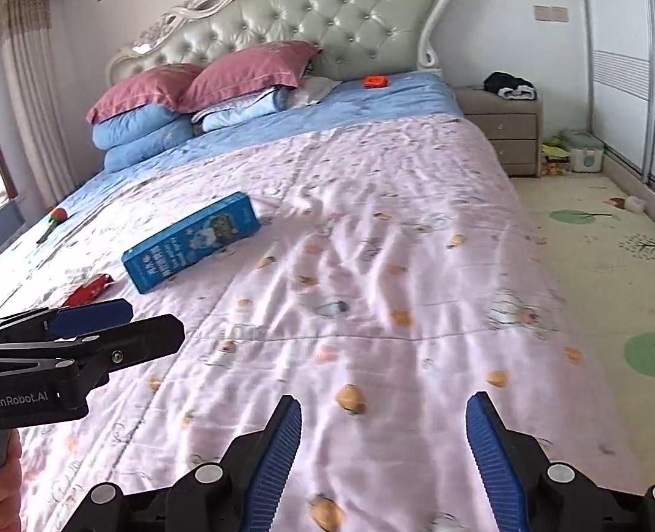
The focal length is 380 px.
Looking at this photo, is point (347, 415) farther from the camera than point (141, 189)? Yes or no?
Answer: no
Is it more than 3000mm from the camera to point (595, 201)? Yes or no?
Answer: no
So how much further back is point (262, 107) than point (564, 491), then?
Answer: approximately 1454mm
Please verify whether the lens is less than 28mm from point (138, 511). Yes or no?
Answer: no
How far apart are point (141, 189) and point (262, 107) in real space, point to point?
Answer: approximately 772mm
Tell me if point (399, 296) is beyond 100mm from the camera. Yes or no?
Answer: yes
